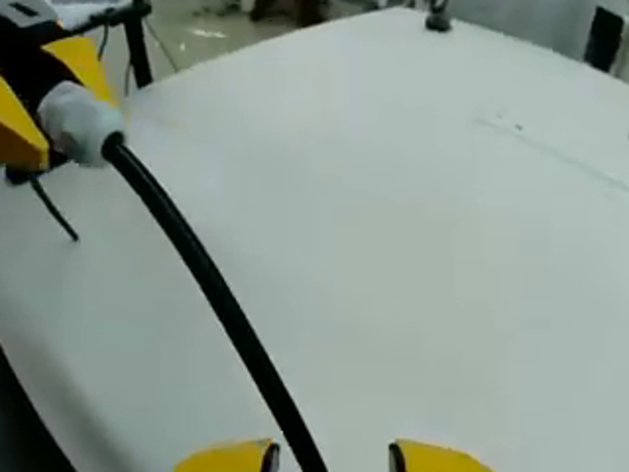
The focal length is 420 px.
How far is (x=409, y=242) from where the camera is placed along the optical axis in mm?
343

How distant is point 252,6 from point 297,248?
3790mm

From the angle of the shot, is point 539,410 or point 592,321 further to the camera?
point 592,321

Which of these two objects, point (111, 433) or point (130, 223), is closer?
point (111, 433)

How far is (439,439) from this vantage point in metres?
0.217

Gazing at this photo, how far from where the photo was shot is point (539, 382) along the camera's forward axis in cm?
24.2

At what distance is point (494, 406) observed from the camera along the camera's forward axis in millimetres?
231

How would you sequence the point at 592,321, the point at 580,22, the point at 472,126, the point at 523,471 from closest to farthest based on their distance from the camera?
the point at 523,471 < the point at 592,321 < the point at 472,126 < the point at 580,22

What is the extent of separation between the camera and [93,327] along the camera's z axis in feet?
0.890

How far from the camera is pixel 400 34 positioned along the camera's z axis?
84.4 cm

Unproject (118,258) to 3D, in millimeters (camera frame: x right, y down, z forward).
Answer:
(-165, 19, 323)

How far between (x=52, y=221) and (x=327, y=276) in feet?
0.919

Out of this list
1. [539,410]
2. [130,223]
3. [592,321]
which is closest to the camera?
[539,410]

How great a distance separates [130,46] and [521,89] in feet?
2.342

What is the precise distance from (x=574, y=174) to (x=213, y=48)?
3.131 metres

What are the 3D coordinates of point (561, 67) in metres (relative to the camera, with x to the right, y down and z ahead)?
(0.564, -0.387, 0.777)

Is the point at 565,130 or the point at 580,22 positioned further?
the point at 580,22

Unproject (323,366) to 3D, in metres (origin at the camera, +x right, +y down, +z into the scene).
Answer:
(0.006, 0.083, 0.257)

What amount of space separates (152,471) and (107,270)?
0.574ft

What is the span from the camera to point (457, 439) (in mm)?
217

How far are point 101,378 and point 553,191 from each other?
46.4cm

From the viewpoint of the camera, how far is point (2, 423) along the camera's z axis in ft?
0.668

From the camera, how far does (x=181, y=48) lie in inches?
120.16
